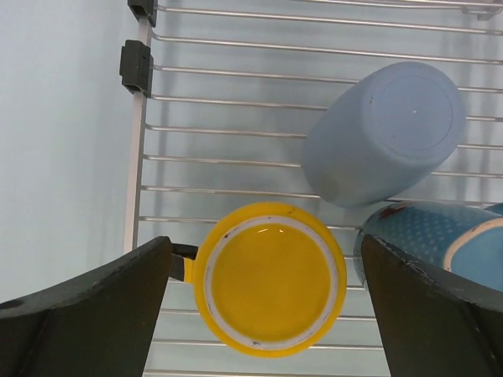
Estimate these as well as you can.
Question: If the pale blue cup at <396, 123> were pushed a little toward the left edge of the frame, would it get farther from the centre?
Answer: no

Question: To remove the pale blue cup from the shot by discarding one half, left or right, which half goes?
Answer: right

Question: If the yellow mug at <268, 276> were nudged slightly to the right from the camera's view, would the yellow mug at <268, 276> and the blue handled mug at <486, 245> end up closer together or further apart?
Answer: closer together

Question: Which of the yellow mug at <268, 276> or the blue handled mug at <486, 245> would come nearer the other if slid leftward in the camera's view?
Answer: the blue handled mug

